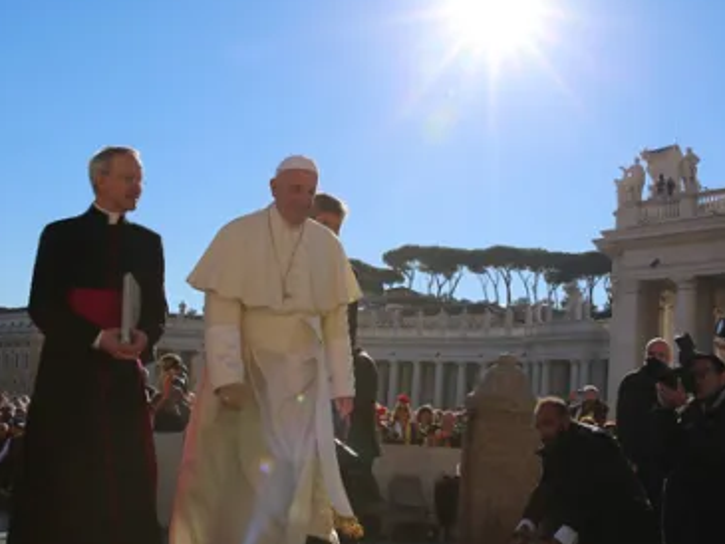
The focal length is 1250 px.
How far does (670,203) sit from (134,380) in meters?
42.7

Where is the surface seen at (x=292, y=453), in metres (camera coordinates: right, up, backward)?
(-0.33, -0.87, -5.95)

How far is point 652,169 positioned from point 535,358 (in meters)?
21.2

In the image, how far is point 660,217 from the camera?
46.5 meters

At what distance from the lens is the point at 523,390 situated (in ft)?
30.0

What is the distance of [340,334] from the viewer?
251 inches

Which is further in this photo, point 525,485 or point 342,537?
point 525,485

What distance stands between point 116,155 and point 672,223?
134 ft

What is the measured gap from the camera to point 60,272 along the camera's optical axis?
5.81 metres

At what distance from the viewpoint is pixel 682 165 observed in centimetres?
4644

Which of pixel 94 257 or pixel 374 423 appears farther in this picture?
pixel 374 423

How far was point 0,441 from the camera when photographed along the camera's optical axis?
2082 cm

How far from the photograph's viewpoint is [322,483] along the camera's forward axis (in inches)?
235

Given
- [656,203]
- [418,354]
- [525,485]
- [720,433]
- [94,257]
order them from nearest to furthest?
1. [94,257]
2. [720,433]
3. [525,485]
4. [656,203]
5. [418,354]

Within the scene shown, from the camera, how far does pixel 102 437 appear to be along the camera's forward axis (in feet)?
18.2

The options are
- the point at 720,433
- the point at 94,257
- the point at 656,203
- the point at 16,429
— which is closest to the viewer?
the point at 94,257

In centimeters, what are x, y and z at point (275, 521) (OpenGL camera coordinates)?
(-41, -117, -583)

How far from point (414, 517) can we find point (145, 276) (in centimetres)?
1035

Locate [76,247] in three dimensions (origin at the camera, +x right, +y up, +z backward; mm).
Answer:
(-1338, 116, -5859)

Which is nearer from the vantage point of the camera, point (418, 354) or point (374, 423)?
point (374, 423)

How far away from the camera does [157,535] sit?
217 inches

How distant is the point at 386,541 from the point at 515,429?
683 cm

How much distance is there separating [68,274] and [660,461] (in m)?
5.28
